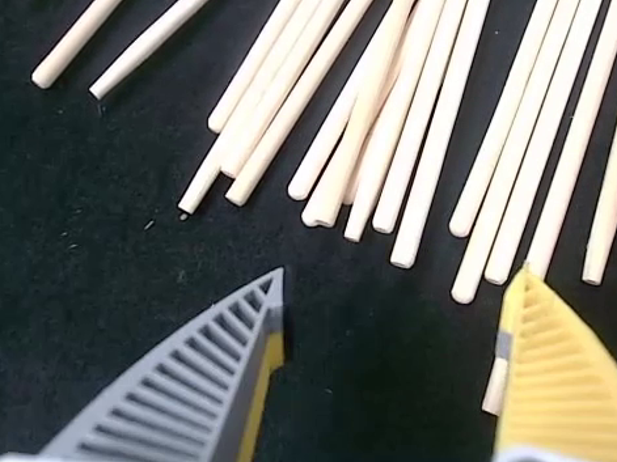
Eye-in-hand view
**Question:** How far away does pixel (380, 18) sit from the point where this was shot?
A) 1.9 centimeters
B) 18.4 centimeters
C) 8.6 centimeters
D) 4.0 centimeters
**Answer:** B

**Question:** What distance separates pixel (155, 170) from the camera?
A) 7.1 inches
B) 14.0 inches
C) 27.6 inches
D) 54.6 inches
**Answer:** A

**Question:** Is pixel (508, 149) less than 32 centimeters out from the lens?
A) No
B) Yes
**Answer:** B

